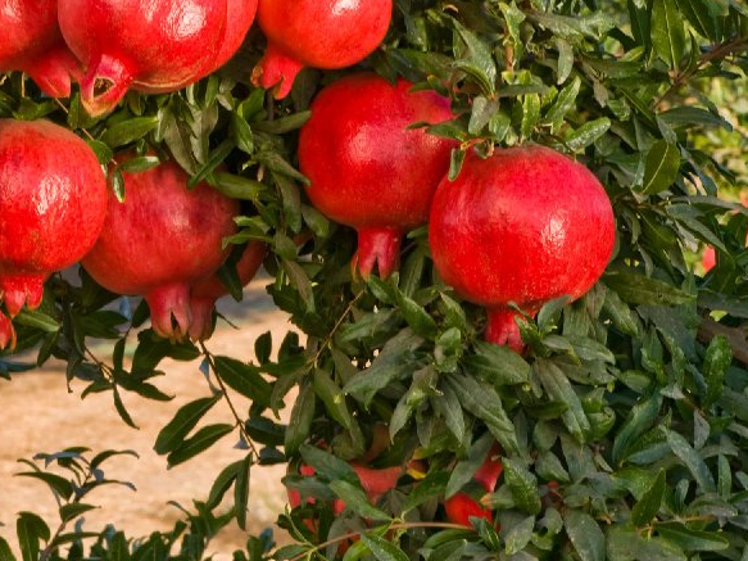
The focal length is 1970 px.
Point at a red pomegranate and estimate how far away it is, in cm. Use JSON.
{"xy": [520, 233], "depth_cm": 101.2}
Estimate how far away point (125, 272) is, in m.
1.129
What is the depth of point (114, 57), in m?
0.985
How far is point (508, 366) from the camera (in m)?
1.054
